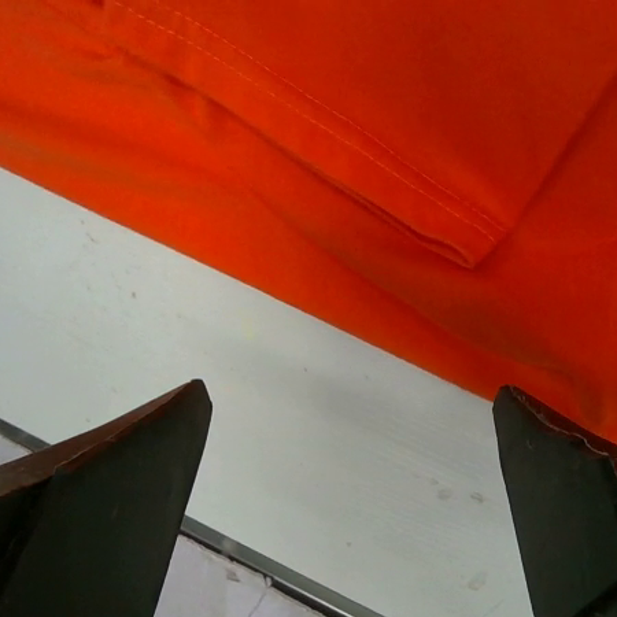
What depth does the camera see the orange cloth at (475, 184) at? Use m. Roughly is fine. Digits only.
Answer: 0.17
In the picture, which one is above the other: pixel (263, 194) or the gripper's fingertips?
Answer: pixel (263, 194)
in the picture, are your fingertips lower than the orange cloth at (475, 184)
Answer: yes
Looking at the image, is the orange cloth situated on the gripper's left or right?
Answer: right
